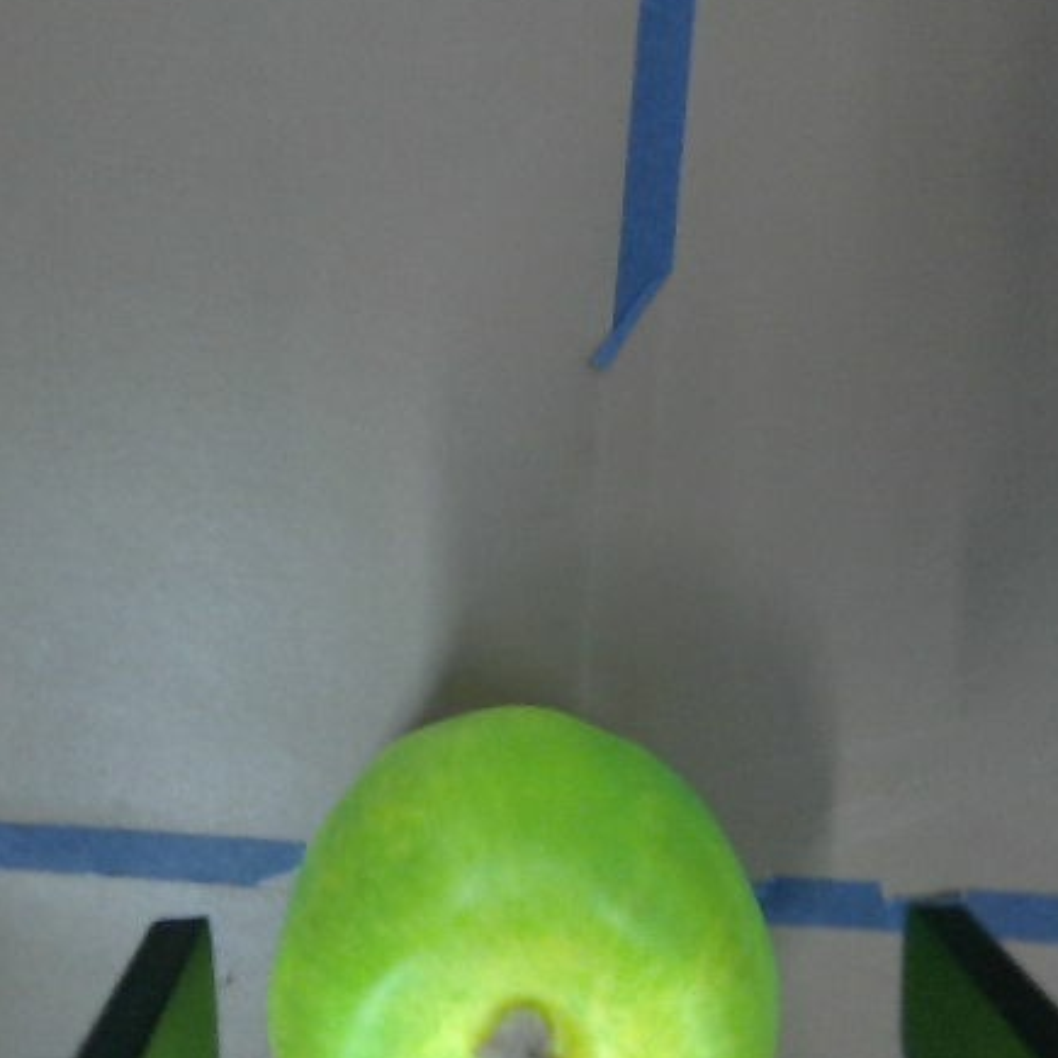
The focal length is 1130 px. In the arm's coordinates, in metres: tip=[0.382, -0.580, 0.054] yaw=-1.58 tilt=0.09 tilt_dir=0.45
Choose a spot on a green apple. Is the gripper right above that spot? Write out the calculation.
Green apple: at (526, 915)
Where the gripper would land: (550, 935)
Error right in the image ≈ -0.003 m
Error up in the image ≈ 0.006 m
Image right, in the arm's axes = (cos(yaw), sin(yaw)) = (cos(-1.58), sin(-1.58)) = (-0.009, -1.000)
Image up, in the arm's axes = (-sin(yaw), cos(yaw)) = (1.000, -0.009)
Move = error right × image right + error up × image up = -0.003 × (-0.009, -1.000) + 0.006 × (1.000, -0.009) = (0.006, 0.003) m
Goal = tip + move = (0.382, -0.580) + (0.006, 0.003) = (0.388, -0.577) m
Distance to move = √(0.006² + 0.003²) = 0.007 m
Lined up (within 0.02 m)? 0.007 < 0.02, so yes
